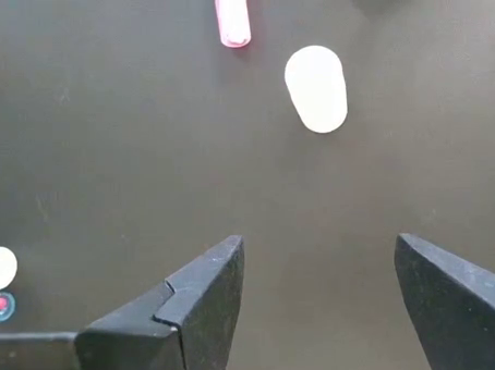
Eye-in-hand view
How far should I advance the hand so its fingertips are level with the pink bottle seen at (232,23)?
about 18.9 cm
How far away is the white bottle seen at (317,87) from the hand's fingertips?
about 11.4 cm
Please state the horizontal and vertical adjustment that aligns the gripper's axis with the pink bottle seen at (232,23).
left 5.7 cm; up 8.4 cm
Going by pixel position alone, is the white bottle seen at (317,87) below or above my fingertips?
above
